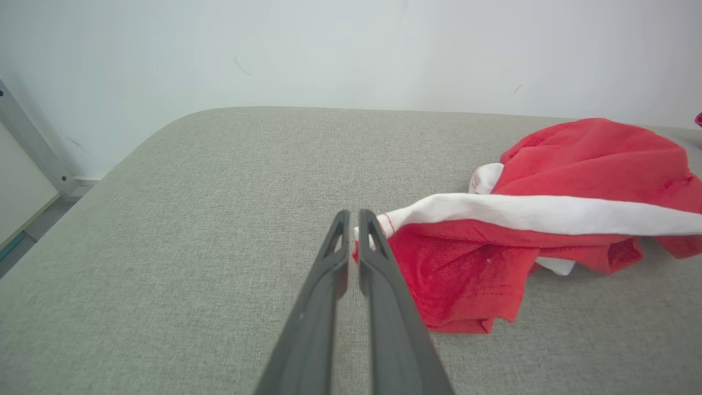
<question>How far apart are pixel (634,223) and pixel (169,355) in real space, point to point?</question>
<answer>Roughly 26.4 centimetres</answer>
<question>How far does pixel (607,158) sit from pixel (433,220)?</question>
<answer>Roughly 13.2 centimetres</answer>
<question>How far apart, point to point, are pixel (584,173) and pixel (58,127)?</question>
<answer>Roughly 92.3 centimetres</answer>
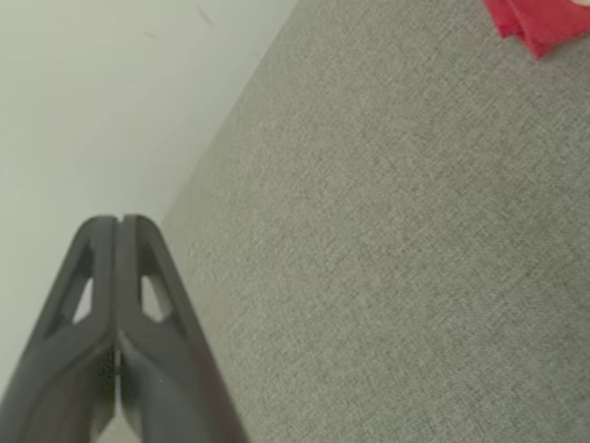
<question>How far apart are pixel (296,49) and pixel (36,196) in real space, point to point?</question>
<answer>Roughly 34.4 centimetres</answer>
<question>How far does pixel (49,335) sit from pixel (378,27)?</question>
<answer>Roughly 25.0 centimetres</answer>
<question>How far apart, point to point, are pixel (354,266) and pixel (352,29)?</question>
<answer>Roughly 12.4 centimetres</answer>
